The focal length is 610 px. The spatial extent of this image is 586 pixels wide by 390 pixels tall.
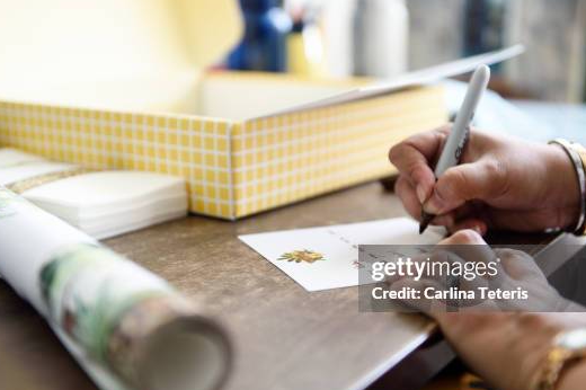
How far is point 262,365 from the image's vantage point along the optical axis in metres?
0.40

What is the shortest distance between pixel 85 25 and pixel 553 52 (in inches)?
56.6

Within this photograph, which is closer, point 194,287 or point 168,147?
point 194,287

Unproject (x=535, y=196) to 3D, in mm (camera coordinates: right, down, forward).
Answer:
(273, 2, 688)

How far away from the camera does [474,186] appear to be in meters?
0.65

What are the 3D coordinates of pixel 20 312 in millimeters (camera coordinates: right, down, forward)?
(-216, 94, 488)

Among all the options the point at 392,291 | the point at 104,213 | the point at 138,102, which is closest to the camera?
the point at 392,291

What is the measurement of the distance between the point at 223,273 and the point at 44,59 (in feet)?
2.27

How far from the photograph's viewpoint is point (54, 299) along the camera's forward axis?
0.38 meters

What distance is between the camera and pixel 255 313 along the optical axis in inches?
18.8

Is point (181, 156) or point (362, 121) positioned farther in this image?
point (362, 121)

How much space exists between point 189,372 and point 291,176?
49cm

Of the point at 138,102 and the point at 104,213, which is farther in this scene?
the point at 138,102

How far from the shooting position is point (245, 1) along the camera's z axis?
1.64m

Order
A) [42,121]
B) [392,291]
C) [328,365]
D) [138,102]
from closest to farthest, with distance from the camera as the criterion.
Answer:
[328,365], [392,291], [42,121], [138,102]

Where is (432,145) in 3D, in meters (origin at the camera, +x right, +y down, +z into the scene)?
(0.17, -0.06, 0.74)

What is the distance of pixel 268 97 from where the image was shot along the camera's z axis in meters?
1.21

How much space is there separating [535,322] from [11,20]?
3.07 ft

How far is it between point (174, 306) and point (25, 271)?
167mm

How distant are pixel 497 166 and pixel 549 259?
0.37 feet

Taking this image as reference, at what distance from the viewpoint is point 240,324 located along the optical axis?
0.46m

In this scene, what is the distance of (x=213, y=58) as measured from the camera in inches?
52.7

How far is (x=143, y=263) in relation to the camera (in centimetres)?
60
